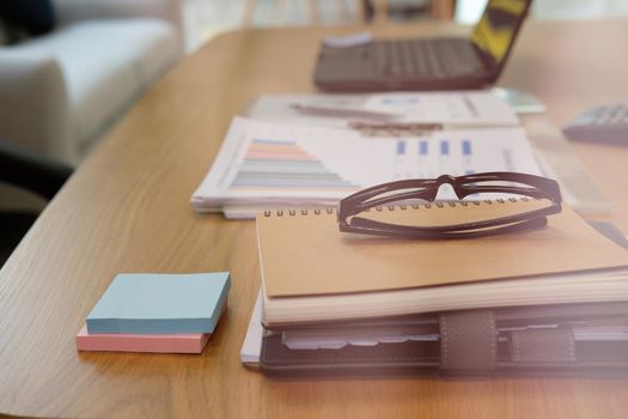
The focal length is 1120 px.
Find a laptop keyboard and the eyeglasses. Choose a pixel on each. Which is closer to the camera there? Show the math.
Laptop keyboard: pixel (425, 58), depth ≈ 119.0 cm
Eyeglasses: pixel (463, 192), depth ≈ 69.4 cm
Comparison: 69.4 < 119.0
Closer: eyeglasses
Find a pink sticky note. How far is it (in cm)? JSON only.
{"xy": [142, 342], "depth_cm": 65.7}
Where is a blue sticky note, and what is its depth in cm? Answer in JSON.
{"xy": [160, 303], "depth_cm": 67.0}
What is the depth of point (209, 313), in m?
0.660
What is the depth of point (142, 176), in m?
0.901
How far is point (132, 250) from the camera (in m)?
0.771
